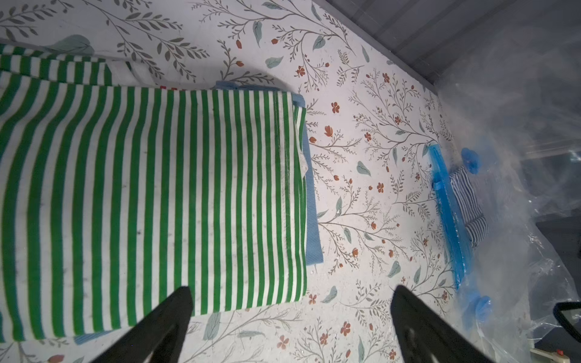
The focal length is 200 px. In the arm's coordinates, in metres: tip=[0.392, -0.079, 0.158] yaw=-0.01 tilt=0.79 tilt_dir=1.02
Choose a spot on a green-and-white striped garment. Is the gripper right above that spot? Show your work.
Green-and-white striped garment: at (152, 184)
Going straight down, the gripper lands at: (241, 263)
Gap right in the image ≈ -0.070 m
Gap up in the image ≈ 0.058 m
Image right, in the arm's axes = (cos(yaw), sin(yaw)) = (cos(-0.01), sin(-0.01)) = (1.000, -0.010)
Image up, in the arm's axes = (-sin(yaw), cos(yaw)) = (0.010, 1.000)
Move = gap right × image right + gap up × image up = -0.070 × (1.000, -0.010) + 0.058 × (0.010, 1.000) = (-0.069, 0.059) m
Target = tip + move = (0.392, -0.079) + (-0.069, 0.059) = (0.323, -0.020) m
Distance to move = √((-0.069)² + 0.059²) = 0.091 m
Lined up (within 0.02 m)? 0.091 ≥ 0.02, so no
